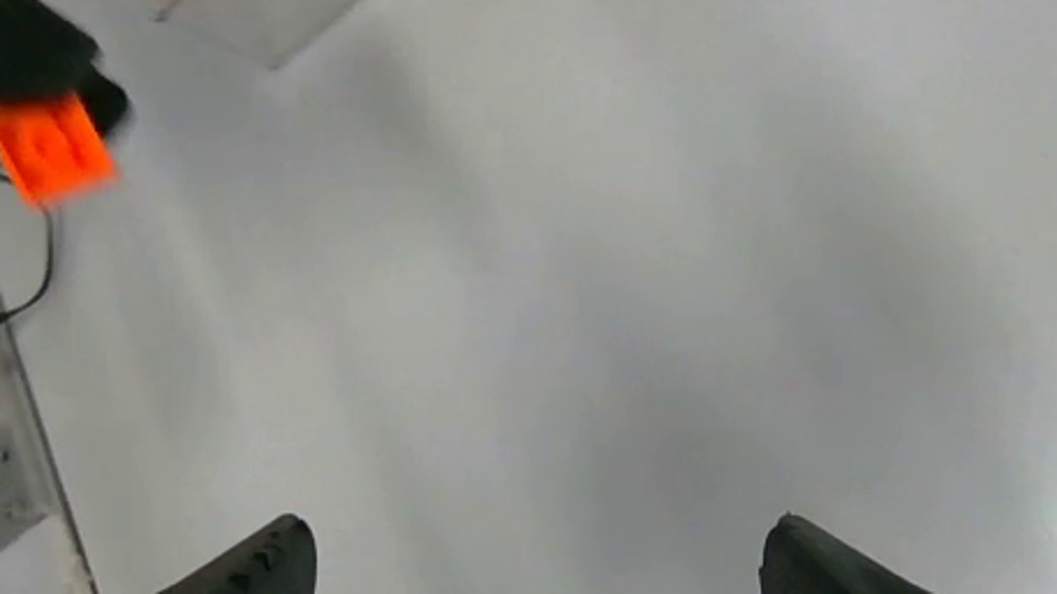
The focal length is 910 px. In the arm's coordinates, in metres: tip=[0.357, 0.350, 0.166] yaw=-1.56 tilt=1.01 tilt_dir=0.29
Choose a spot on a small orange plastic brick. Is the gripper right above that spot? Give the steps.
Small orange plastic brick: pixel (54, 153)
Going straight down, the gripper lands at: (750, 516)
Offset right in the picture ≈ -0.077 m
Offset up in the picture ≈ 0.067 m
Picture right, in the arm's axes = (cos(yaw), sin(yaw)) = (cos(-1.56), sin(-1.56)) = (0.011, -1.000)
Picture up, in the arm's axes = (-sin(yaw), cos(yaw)) = (1.000, 0.011)
Move = offset right · picture right + offset up · picture up = -0.077 · (0.011, -1.000) + 0.067 · (1.000, 0.011) = (0.066, 0.078) m
Goal = tip + move = (0.357, 0.350) + (0.066, 0.078) = (0.423, 0.428) m
Length of the move = √(0.066² + 0.078²) = 0.102 m
Lined up (within 0.02 m)? 0.102 ≥ 0.02, so no
